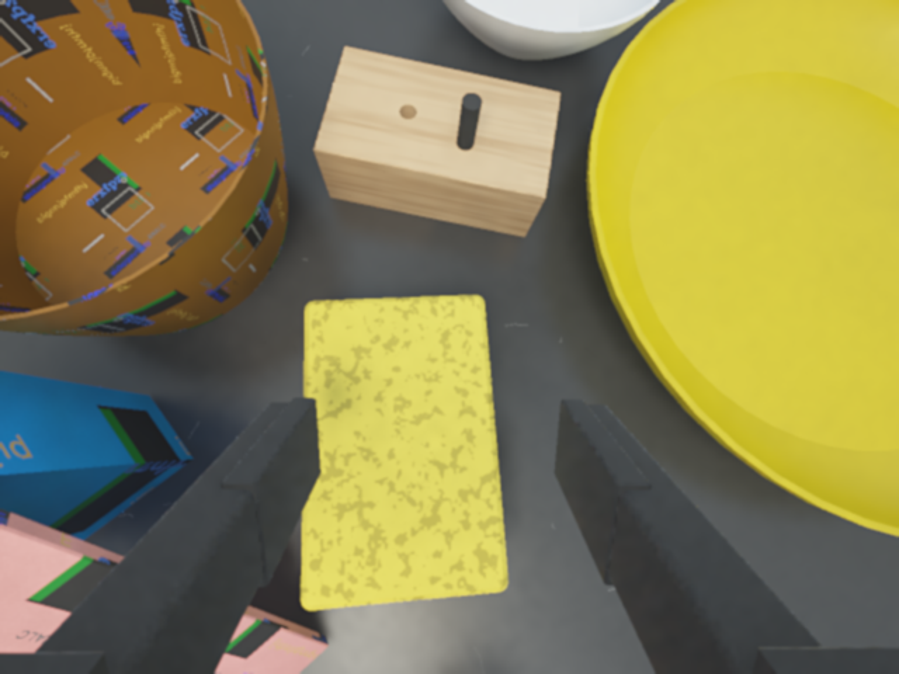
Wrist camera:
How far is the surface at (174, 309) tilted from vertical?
Around 11°.
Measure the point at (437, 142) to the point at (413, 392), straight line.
Around 10.6 cm.
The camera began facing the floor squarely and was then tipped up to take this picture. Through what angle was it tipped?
Around 14°.
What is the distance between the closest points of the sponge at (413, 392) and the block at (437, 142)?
Around 4.7 cm.
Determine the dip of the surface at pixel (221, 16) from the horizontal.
Around 82°.
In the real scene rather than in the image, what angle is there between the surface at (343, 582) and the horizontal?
Around 0°.
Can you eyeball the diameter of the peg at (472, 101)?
Around 0.8 cm.
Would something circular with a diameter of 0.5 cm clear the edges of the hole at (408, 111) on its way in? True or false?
True.
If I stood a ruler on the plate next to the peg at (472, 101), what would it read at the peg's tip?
Around 2.3 cm.
